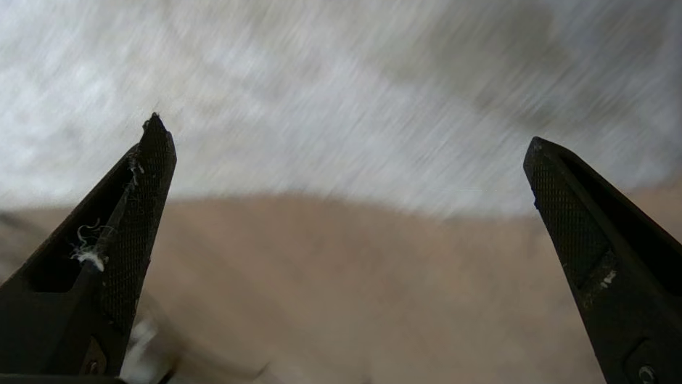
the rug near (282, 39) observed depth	0.278 m
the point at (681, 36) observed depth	0.209 m
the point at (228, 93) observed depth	0.331 m
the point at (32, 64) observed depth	0.390 m
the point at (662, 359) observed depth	0.079 m
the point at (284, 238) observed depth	0.490 m
